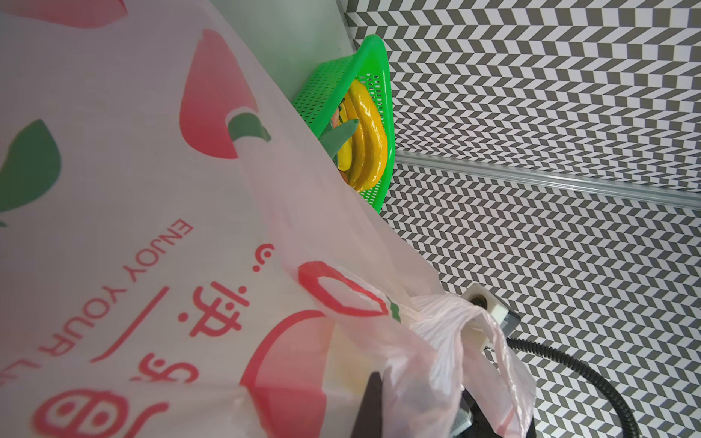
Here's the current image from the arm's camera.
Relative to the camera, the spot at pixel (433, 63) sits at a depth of 54.4 cm.
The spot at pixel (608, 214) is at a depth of 69.8 cm.
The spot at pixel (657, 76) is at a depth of 40.6 cm.
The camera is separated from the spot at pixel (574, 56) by 43.0 cm.
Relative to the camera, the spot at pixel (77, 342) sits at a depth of 10.9 cm.
